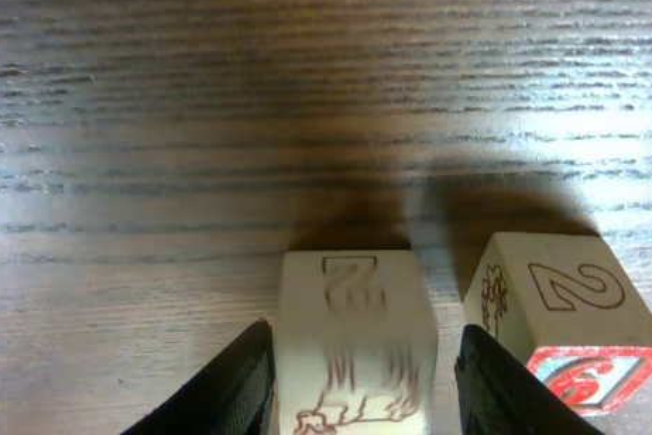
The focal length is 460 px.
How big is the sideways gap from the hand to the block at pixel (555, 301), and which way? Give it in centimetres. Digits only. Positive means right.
4.0
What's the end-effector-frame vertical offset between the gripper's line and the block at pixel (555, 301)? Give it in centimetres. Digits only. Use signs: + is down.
-0.9
